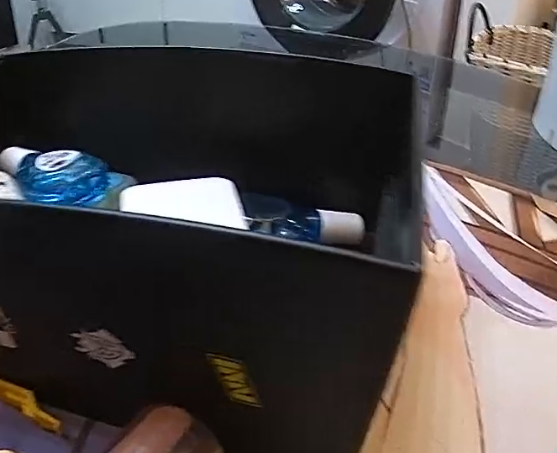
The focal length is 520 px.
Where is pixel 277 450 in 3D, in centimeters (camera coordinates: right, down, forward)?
(0.1, 5.4, 11.8)

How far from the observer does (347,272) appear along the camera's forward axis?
0.277ft

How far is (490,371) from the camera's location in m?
0.162

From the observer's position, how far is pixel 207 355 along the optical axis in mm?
104

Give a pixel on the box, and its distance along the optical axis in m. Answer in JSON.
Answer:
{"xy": [130, 302], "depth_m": 0.101}

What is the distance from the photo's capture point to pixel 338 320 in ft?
0.296

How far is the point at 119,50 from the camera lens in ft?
0.631

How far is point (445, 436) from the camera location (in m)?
0.139

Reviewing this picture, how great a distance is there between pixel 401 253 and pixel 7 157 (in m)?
0.175

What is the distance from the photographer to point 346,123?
18.9 centimetres

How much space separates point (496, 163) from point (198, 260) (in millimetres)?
276

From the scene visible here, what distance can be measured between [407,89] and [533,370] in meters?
0.106

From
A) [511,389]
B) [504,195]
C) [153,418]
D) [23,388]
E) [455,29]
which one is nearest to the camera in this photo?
[153,418]

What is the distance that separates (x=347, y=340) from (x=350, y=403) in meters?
0.018

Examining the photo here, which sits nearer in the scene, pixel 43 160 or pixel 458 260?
pixel 43 160

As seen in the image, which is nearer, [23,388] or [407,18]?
[23,388]

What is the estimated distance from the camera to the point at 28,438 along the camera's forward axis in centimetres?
12.6

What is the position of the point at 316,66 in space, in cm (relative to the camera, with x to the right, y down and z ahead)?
(1.5, -5.8, 18.1)
